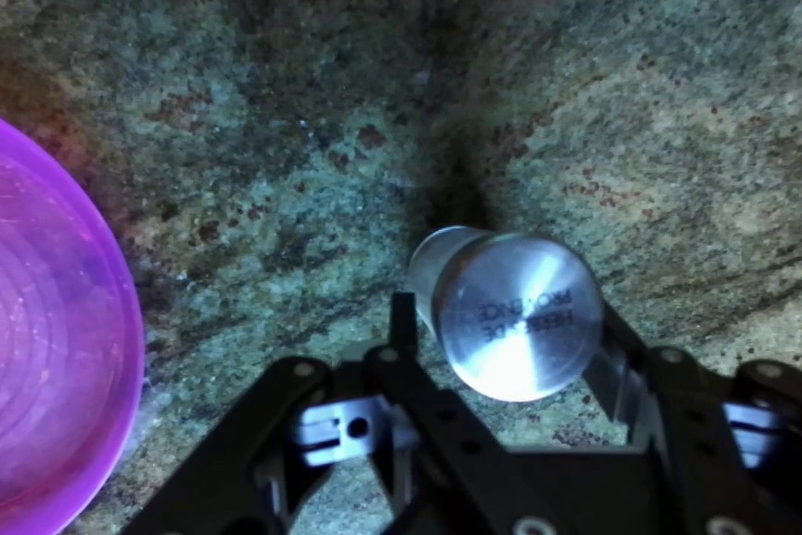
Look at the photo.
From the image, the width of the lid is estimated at 4.3 cm.
